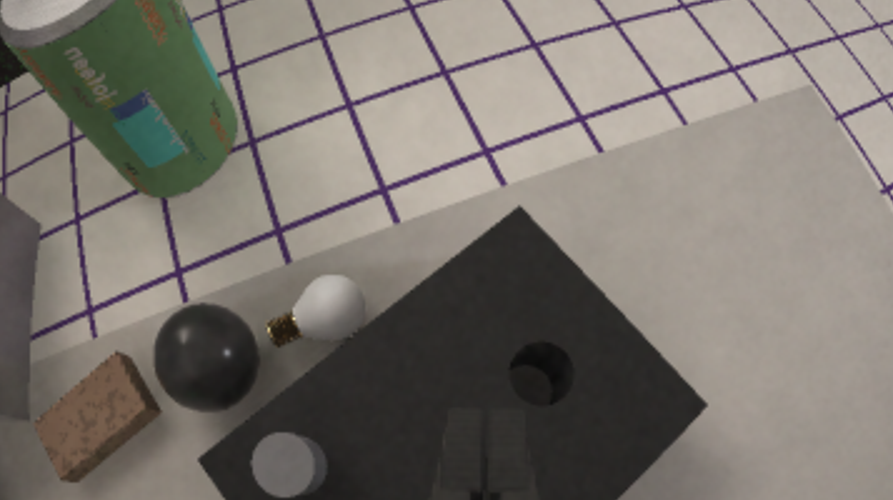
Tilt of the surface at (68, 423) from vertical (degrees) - 90 deg
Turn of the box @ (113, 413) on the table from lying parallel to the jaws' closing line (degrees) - 42 deg
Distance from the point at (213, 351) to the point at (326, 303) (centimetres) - 4.6 cm
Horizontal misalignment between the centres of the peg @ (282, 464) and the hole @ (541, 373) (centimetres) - 8.5 cm
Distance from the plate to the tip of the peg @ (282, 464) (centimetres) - 1.8 cm
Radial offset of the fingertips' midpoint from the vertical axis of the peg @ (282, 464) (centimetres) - 5.8 cm
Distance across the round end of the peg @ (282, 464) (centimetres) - 1.9 cm
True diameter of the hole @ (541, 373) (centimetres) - 2.2 cm
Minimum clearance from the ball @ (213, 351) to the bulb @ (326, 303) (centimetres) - 0.6 cm
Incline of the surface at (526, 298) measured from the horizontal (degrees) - 0 deg
